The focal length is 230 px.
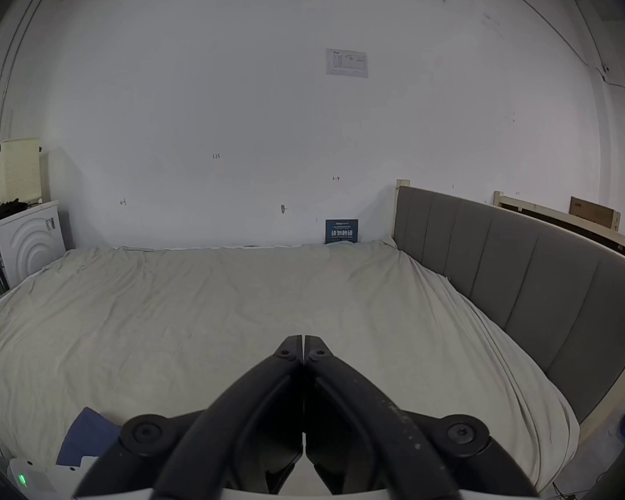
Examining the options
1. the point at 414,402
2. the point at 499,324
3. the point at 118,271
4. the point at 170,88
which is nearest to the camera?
the point at 414,402

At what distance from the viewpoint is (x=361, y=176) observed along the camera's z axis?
1.12 metres

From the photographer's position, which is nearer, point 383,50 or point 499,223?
point 499,223

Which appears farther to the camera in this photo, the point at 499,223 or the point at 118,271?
the point at 118,271

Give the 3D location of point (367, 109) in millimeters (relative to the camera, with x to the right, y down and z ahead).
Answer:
(284, -717, 997)

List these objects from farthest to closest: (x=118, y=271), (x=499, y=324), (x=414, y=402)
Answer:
(x=118, y=271), (x=499, y=324), (x=414, y=402)

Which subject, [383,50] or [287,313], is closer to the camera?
[287,313]

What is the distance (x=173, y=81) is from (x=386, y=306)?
1.42 meters

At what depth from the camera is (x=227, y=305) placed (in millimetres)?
607

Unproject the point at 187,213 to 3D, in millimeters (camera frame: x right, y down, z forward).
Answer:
(-664, -188, 1081)

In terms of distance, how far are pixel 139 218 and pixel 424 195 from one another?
1468mm

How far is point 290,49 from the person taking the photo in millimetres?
845

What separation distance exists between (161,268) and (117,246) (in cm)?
67.1

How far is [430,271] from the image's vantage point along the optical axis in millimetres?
733

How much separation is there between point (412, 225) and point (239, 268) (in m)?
0.73

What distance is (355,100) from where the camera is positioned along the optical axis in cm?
97.5

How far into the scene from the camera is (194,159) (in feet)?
3.26

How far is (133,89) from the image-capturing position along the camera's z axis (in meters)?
0.79

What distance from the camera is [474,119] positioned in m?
1.03

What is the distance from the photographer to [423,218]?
0.82m

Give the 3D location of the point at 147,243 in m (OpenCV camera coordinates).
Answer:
(-0.964, -0.031, 1.104)

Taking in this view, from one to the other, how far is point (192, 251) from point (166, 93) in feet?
2.86

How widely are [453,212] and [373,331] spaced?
45.7 centimetres
